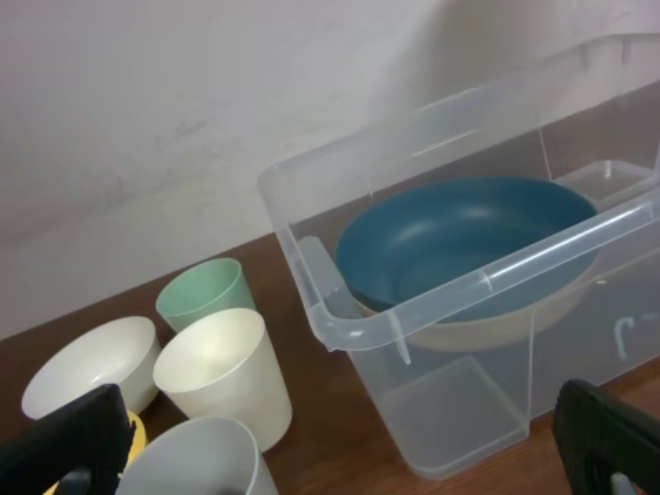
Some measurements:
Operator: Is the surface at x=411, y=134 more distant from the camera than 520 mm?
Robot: no
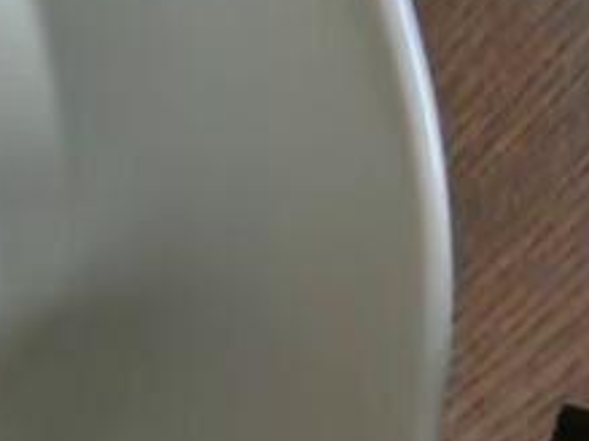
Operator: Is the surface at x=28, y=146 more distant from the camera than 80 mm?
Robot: yes
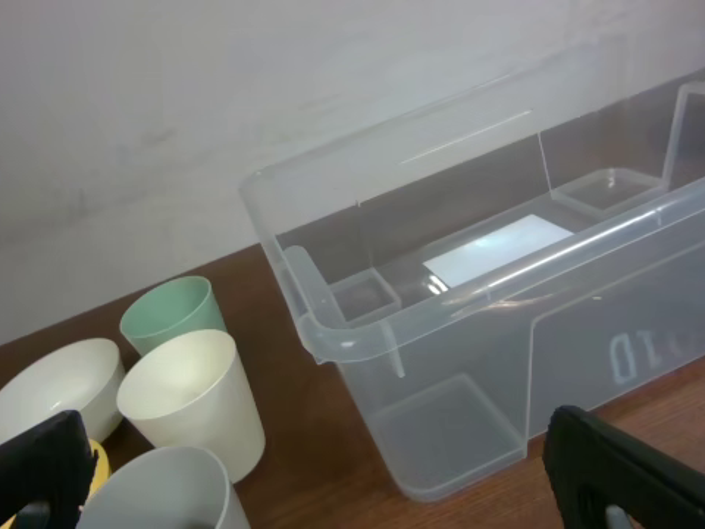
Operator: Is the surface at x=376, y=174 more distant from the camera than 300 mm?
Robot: yes
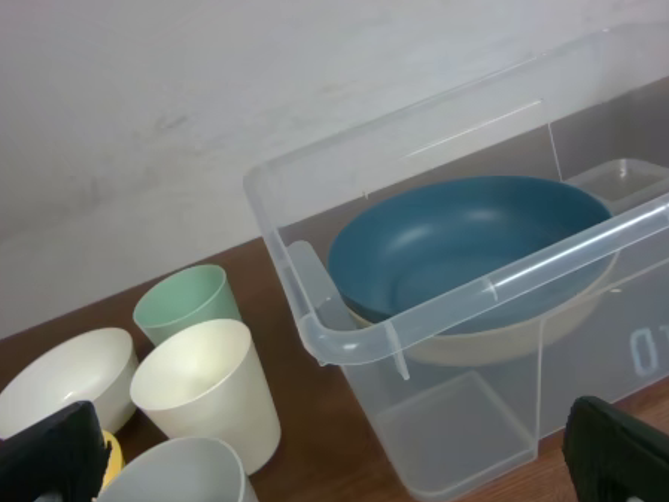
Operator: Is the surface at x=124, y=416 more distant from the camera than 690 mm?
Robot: no
